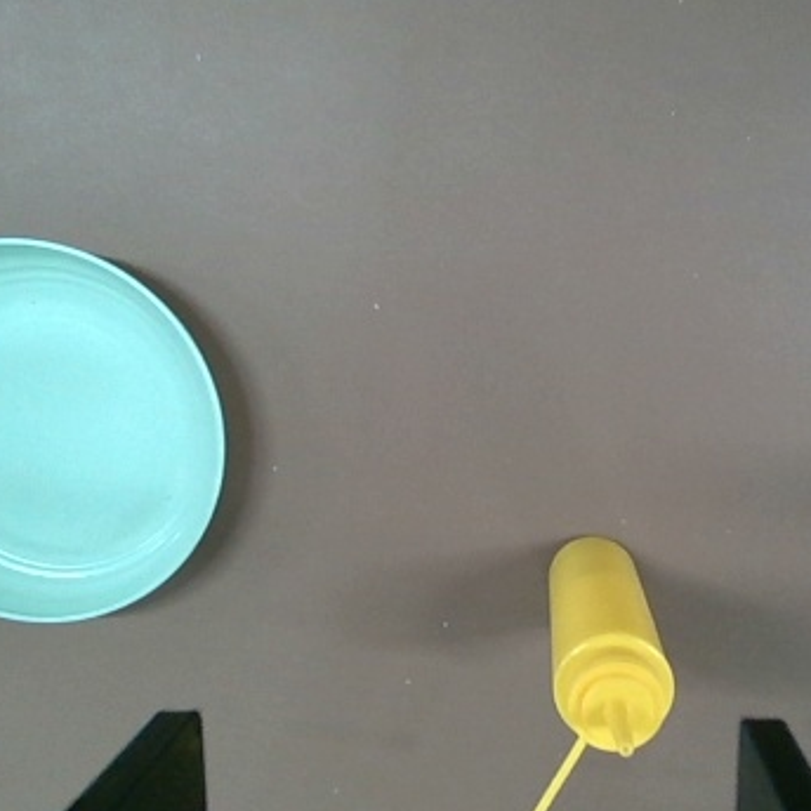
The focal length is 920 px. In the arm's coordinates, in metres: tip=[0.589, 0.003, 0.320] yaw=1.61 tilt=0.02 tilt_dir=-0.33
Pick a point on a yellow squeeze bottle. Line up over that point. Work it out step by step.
Yellow squeeze bottle: at (614, 677)
Where the gripper would land: (517, 433)
Offset right in the image ≈ 0.039 m
Offset up in the image ≈ -0.074 m
Image right, in the arm's axes = (cos(yaw), sin(yaw)) = (cos(1.61), sin(1.61)) = (-0.039, 0.999)
Image up, in the arm's axes = (-sin(yaw), cos(yaw)) = (-0.999, -0.039)
Move = offset right × image right + offset up × image up = 0.039 × (-0.039, 0.999) + (-0.074) × (-0.999, -0.039) = (0.072, 0.042) m
Target = tip + move = (0.589, 0.003) + (0.072, 0.042) = (0.661, 0.045) m
Distance to move = √(0.072² + 0.042²) = 0.083 m
Lined up before moving (within 0.02 m)? 0.083 ≥ 0.02, so no
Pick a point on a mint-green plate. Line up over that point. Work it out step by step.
Mint-green plate: at (27, 418)
Where the gripper would land: (517, 433)
Offset right in the image ≈ -0.259 m
Offset up in the image ≈ 0.012 m
Image right, in the arm's axes = (cos(yaw), sin(yaw)) = (cos(1.61), sin(1.61)) = (-0.039, 0.999)
Image up, in the arm's axes = (-sin(yaw), cos(yaw)) = (-0.999, -0.039)
Move = offset right × image right + offset up × image up = -0.259 × (-0.039, 0.999) + 0.012 × (-0.999, -0.039) = (-0.002, -0.259) m
Target = tip + move = (0.589, 0.003) + (-0.002, -0.259) = (0.587, -0.256) m
Distance to move = √((-0.002)² + (-0.259)²) = 0.259 m
Lined up before moving (within 0.02 m)? 0.259 ≥ 0.02, so no
